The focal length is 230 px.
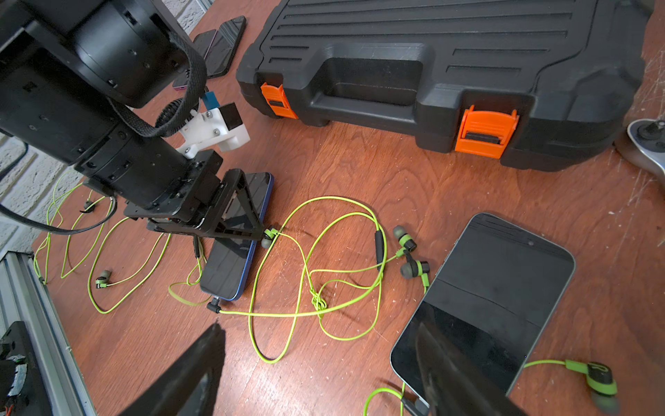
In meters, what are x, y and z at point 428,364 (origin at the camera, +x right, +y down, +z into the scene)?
(0.041, 0.056, 0.088)

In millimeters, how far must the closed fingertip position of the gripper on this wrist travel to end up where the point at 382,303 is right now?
129

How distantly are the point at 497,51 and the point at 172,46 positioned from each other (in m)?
0.223

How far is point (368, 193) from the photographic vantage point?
0.250 m

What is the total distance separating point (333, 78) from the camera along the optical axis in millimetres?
264

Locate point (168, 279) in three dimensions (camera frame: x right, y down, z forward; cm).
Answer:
(-20.3, 9.4, 31.1)

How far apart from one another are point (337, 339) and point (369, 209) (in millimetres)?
118

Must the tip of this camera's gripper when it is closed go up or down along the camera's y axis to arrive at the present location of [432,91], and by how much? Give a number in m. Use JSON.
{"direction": "up", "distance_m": 0.129}

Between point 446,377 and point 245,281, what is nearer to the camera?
point 446,377

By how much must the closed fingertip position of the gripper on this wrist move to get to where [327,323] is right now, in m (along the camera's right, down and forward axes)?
(0.005, 0.053, 0.123)

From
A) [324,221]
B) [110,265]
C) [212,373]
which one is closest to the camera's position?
[212,373]

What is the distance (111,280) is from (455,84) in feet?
1.609

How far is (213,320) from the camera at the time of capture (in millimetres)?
264

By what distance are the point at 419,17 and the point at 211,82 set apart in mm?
389

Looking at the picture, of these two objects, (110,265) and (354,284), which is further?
(110,265)

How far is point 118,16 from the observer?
133 millimetres

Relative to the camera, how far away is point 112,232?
39.4 centimetres

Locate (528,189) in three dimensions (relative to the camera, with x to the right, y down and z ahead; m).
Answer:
(0.177, -0.011, 0.199)

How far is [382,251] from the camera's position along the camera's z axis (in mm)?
217

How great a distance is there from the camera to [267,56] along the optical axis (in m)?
0.274

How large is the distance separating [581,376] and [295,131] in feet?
1.083

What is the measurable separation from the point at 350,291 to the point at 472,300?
9.9 cm

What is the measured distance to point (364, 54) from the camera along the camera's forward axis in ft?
0.716

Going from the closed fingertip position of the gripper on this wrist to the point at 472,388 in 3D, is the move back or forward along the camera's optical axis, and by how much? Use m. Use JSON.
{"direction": "back", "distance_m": 0.031}

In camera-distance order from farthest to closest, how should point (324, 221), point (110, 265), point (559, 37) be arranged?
point (110, 265)
point (324, 221)
point (559, 37)

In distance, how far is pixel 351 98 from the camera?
270 millimetres
